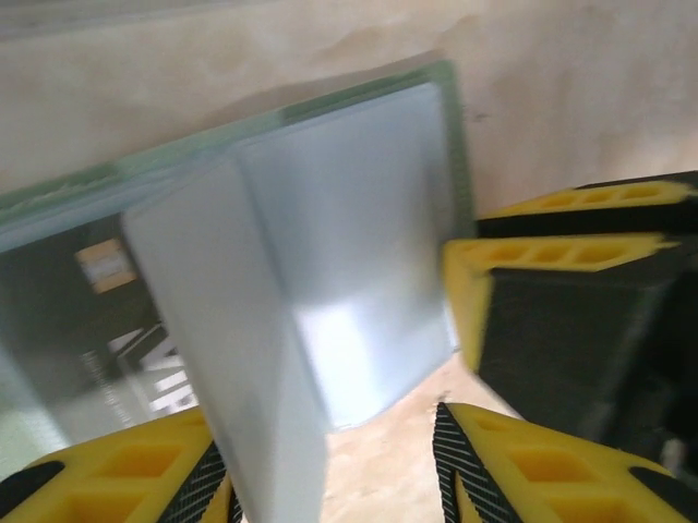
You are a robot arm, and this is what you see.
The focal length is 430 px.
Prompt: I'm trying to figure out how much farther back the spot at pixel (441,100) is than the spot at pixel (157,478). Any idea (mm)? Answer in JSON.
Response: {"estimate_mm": 74}

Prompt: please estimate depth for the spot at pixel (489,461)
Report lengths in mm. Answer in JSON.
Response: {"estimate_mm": 68}

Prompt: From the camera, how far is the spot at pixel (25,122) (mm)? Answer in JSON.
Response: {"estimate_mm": 92}

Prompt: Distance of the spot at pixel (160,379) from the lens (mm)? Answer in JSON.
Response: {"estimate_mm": 113}

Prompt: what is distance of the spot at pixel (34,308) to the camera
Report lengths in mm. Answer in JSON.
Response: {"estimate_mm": 97}

